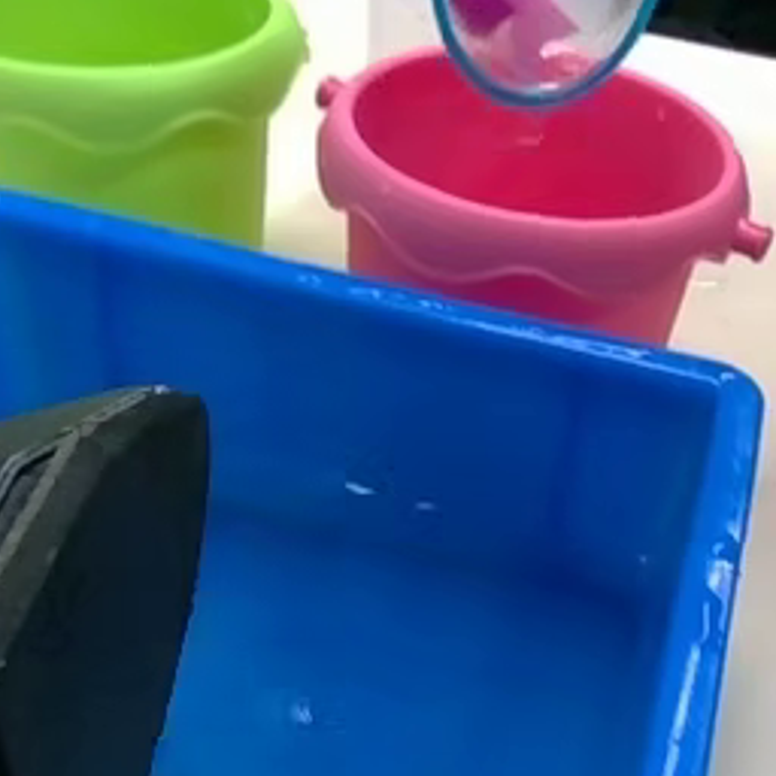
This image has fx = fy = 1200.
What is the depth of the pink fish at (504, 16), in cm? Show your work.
Real size: about 3.2 cm
Endpoints: (454, 6), (576, 32)
Size in pixels = sqrt((576 - 454)^2 + (32 - 6)^2) = 125 px
Depth = focal length * real size / size in pixels = 1200 * 3.2 / 125 = 30.7 cm
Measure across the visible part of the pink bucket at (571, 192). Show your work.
Real size: about 11.4 cm
Endpoints: (319, 134), (771, 239)
Size in pixels = sqrt((771 - 319)^2 + (239 - 134)^2) = 464 px
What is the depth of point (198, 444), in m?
0.10
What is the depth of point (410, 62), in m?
0.32
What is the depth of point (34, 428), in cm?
7.7
